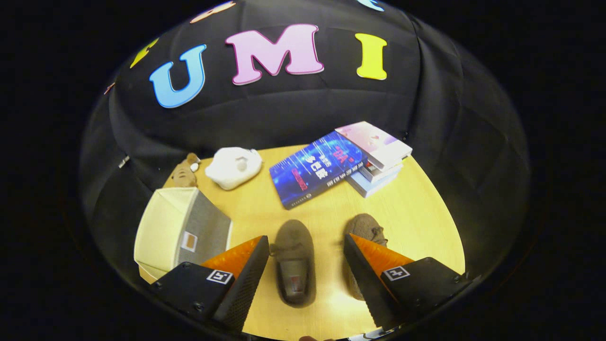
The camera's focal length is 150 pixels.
> Work out how far the wooden table at [416, 213] is from the camera's viewpoint. [cm]
Looks like 35 cm.
> Is the blue book at [315, 169] set back farther from the camera than the small brown plush toy at [185, 171]?
No
> Which one is closer up, the surface at [209, 116] or the white plush toy at [234, 166]?
That's the white plush toy at [234, 166].
> Is the surface at [345, 149] farther from the camera than the surface at [372, 206], or is it the other way around?
The surface at [345, 149] is further away.
> Tell me the distance from the viewpoint to the surface at [372, 149]. [cm]
Depth: 44 cm.
> i need the depth for the surface at [197, 121]
[cm]
Somewhere near 55 cm.
> Guess how far the surface at [268, 145] is from the lens. [cm]
It's about 73 cm away.
> What is the distance between the camera and the surface at [211, 155], in cm?
About 72 cm from the camera.
